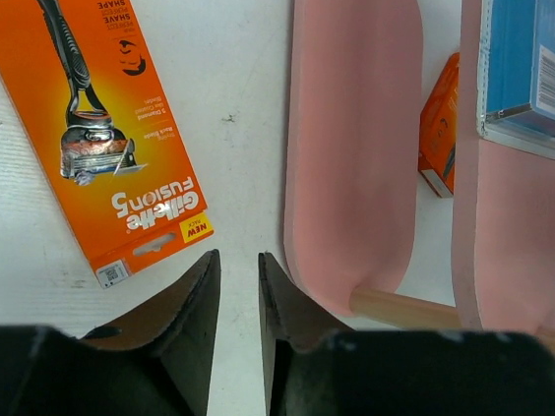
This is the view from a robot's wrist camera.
### The orange Gillette blister card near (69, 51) stays put while the orange pack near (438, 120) is moved to it. Is that move closer to the camera or farther from the camera? Format: JSON
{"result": "closer"}

### Looking at this shot, is the orange Gillette blister card on the left side of the fingertips? Format: JSON
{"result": true}

### To get to the orange pack, must the orange Gillette blister card move right or left in the picture? Format: JSON
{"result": "right"}

